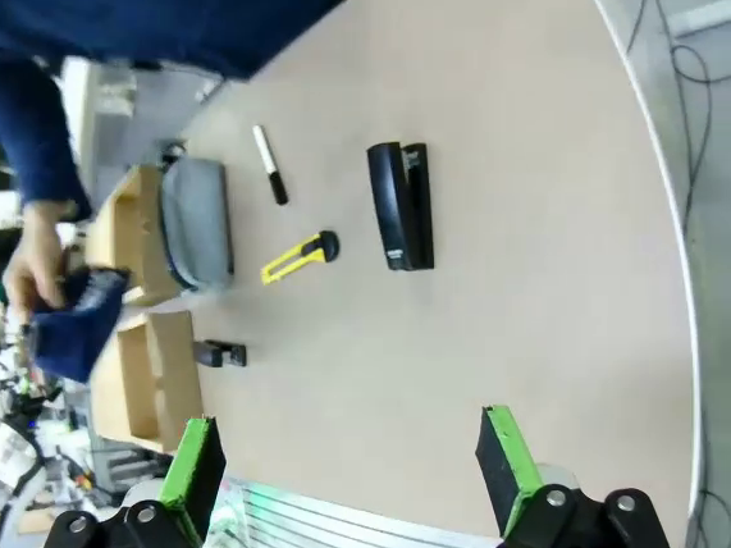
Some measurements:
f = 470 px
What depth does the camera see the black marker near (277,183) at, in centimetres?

About 58.7 centimetres.

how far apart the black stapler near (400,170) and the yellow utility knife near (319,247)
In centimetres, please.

~16.2 centimetres

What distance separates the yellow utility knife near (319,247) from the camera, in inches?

Roughly 20.9 inches from the viewpoint.

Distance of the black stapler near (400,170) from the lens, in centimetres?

Roughly 39.4 centimetres from the viewpoint.

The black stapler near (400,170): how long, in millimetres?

It comes to about 113 millimetres.

